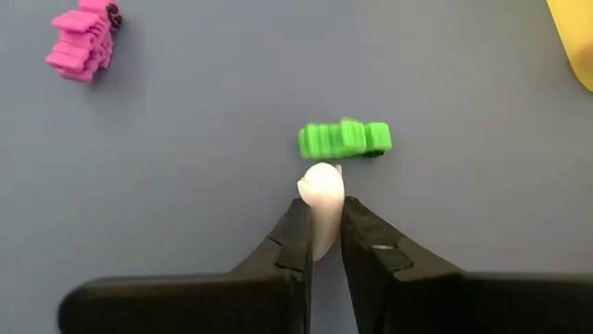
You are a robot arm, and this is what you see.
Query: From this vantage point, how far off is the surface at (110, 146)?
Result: That's 10.0 cm.
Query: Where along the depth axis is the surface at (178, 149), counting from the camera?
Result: The depth is 10.2 cm.
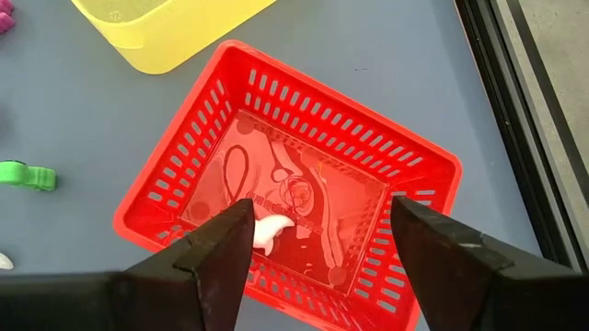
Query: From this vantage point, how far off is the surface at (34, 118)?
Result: That's 18.8 cm.
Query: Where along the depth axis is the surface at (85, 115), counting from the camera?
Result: The depth is 19.4 cm.
